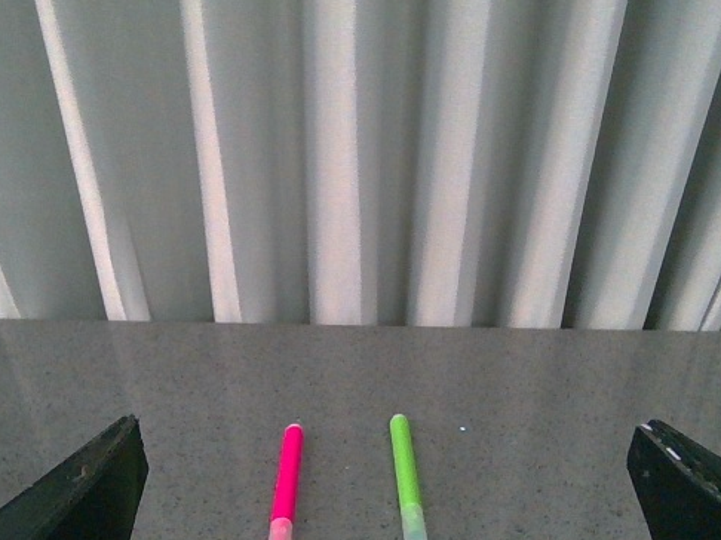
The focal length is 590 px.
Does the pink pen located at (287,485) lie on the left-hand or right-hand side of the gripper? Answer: Should be left.
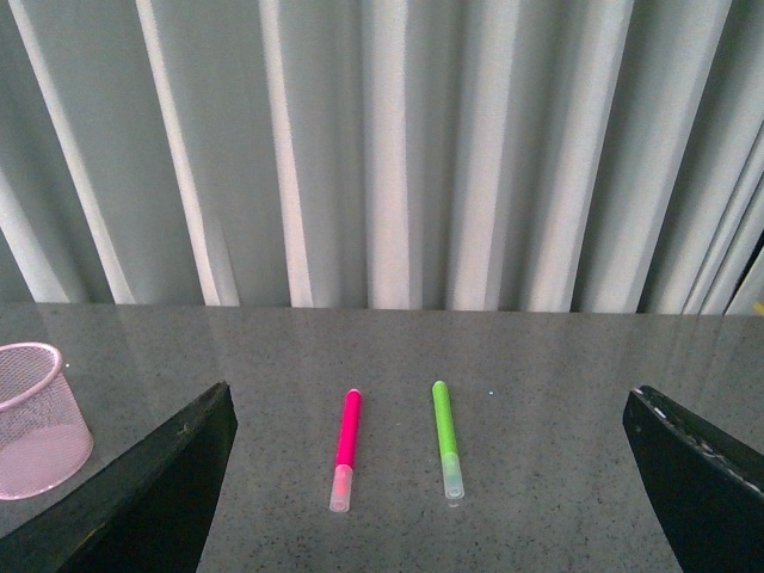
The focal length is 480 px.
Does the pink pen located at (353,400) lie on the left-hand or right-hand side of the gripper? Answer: Should be left.
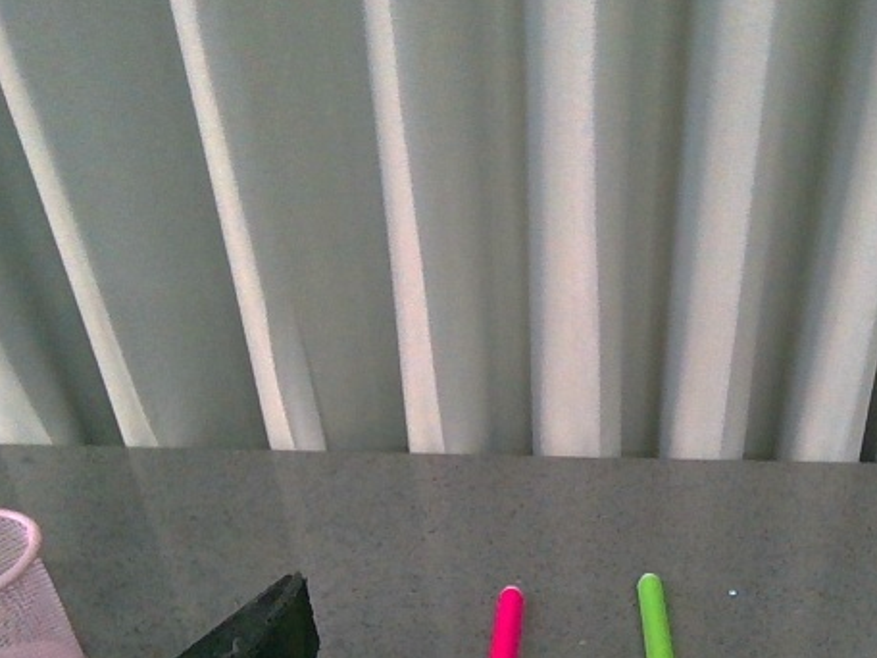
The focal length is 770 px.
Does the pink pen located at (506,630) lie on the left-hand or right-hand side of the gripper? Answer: Should be left.
